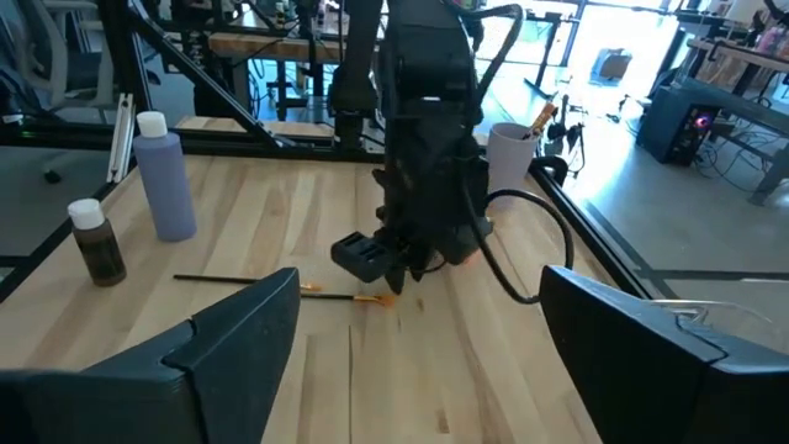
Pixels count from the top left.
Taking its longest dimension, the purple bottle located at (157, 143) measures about 165mm.
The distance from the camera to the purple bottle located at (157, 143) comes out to 455mm.
